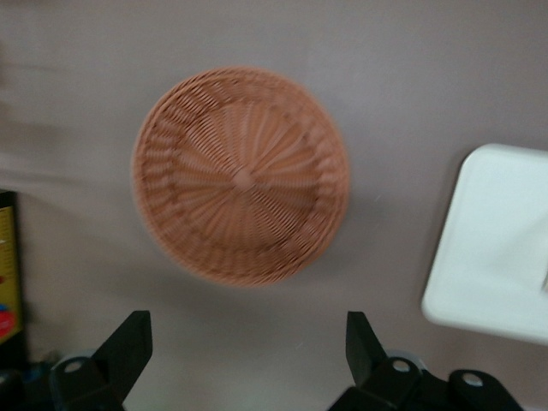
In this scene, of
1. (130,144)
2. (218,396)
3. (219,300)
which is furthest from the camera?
(218,396)

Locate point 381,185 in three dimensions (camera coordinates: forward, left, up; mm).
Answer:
(479, -152, 36)

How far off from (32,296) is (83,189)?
9.23 inches

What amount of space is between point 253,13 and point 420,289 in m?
0.467

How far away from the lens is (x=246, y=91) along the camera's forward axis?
43.8cm

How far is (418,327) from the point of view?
1.716ft

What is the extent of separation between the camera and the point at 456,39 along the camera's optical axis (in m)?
0.427

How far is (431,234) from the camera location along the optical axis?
0.487 m

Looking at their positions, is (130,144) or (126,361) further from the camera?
(130,144)

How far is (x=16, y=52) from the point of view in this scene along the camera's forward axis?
49.4 cm

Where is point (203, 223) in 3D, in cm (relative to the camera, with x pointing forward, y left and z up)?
(50.7, 11.1, -2.0)

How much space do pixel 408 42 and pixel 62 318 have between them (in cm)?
71.4

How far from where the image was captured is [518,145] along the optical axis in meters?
0.447

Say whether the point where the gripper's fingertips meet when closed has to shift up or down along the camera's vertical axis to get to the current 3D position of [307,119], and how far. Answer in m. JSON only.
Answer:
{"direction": "up", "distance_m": 0.171}

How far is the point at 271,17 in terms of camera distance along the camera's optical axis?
44.5cm

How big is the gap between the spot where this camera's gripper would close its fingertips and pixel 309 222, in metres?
0.322

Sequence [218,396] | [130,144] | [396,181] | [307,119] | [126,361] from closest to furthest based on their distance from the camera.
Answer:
1. [126,361]
2. [307,119]
3. [396,181]
4. [130,144]
5. [218,396]

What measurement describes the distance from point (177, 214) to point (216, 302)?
16.4 centimetres

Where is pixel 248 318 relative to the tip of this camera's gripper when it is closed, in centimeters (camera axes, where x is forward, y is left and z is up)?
(39.0, 3.4, -12.9)

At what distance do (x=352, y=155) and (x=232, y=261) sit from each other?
0.235 m

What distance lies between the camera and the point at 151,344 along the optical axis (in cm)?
15.3

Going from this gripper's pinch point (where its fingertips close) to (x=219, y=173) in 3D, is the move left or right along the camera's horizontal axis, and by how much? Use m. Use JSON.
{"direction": "left", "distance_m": 0.072}

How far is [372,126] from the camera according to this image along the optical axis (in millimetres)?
462

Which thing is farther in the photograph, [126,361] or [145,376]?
[145,376]

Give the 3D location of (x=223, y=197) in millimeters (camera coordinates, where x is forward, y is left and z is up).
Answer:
(499, 80, 19)

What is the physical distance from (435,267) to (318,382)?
0.277 metres
